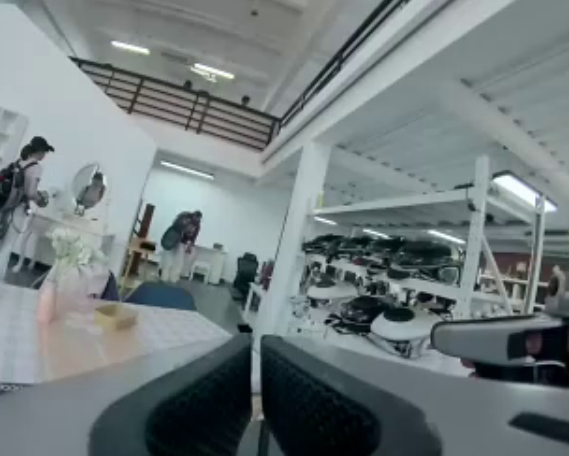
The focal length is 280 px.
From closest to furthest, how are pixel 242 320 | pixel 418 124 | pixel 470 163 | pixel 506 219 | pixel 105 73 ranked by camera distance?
1. pixel 506 219
2. pixel 418 124
3. pixel 470 163
4. pixel 242 320
5. pixel 105 73

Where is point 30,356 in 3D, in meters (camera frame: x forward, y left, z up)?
(0.500, 0.598, -0.331)

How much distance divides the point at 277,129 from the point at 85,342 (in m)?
5.37

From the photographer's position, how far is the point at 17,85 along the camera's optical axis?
257.3 centimetres

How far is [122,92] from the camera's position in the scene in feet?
14.99

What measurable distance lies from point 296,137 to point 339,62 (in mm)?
1133

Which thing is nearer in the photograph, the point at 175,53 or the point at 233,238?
the point at 233,238

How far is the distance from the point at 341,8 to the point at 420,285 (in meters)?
4.61

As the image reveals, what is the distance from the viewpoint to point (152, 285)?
1394mm

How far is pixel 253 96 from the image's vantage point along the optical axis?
8121mm

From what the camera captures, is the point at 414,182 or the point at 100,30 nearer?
the point at 414,182

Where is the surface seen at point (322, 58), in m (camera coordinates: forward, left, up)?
(5.404, -0.892, 3.577)

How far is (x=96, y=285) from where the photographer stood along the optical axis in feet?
3.65

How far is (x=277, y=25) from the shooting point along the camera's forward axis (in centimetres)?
568.4

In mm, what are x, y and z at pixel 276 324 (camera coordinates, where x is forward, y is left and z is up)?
(2832, 74, -986)

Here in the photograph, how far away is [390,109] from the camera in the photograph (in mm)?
2065

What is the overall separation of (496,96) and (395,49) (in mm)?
896

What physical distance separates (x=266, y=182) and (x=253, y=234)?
1.20m

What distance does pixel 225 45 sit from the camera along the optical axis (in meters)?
6.65

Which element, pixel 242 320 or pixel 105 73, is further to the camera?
pixel 105 73

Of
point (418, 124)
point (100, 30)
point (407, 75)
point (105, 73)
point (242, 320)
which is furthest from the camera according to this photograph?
point (100, 30)

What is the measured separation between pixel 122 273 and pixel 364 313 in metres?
2.99

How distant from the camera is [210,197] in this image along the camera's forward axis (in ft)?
19.01
